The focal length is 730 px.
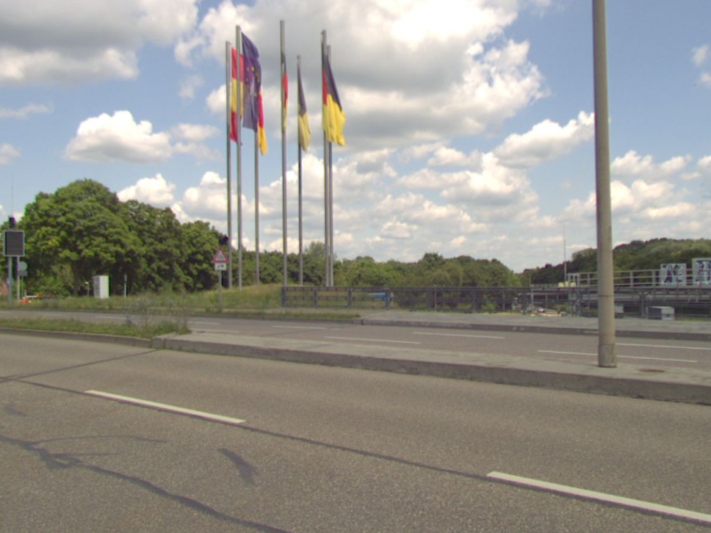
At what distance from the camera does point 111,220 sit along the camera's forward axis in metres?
73.6

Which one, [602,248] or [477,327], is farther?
[477,327]

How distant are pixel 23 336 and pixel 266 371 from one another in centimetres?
1040

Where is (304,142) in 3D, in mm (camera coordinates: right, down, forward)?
(-4075, -9585, 58518)

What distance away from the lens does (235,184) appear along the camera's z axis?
5273 centimetres

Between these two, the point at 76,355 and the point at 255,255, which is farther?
the point at 255,255

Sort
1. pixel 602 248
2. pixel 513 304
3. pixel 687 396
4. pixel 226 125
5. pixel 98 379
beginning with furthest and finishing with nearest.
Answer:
pixel 226 125 > pixel 513 304 > pixel 98 379 > pixel 602 248 > pixel 687 396

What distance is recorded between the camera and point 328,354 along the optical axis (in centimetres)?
1124

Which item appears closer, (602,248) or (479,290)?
(602,248)

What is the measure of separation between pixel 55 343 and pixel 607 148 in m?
12.3

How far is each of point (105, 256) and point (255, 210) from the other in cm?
2047

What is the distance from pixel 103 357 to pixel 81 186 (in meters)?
68.3

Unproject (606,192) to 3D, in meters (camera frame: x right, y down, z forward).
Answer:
(3.10, -0.89, 9.05)

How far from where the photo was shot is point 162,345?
14189mm

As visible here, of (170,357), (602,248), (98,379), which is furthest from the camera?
(170,357)

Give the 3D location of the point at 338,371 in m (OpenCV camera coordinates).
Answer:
(-0.23, 1.43, 10.25)

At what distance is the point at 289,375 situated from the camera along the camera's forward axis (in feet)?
32.6

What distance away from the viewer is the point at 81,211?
70491mm

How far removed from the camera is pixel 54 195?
71620 mm

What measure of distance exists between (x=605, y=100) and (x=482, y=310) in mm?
20120

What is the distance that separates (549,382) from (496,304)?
65.4ft

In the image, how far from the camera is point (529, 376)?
8959 mm

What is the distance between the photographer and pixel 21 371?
11189 millimetres
